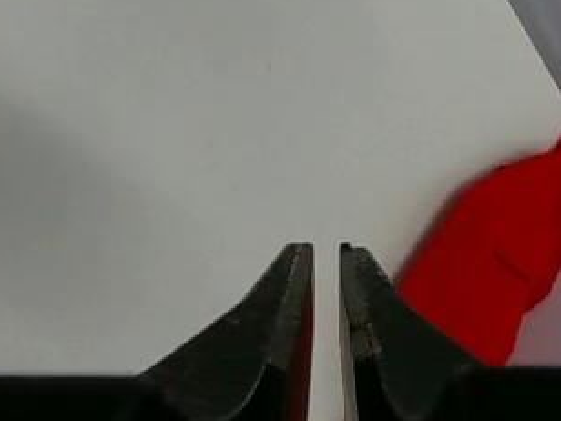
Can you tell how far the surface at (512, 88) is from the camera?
53.6 cm
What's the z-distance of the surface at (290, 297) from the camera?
11.2 cm
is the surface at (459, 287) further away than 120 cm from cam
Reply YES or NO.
NO
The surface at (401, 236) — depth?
50.8 cm
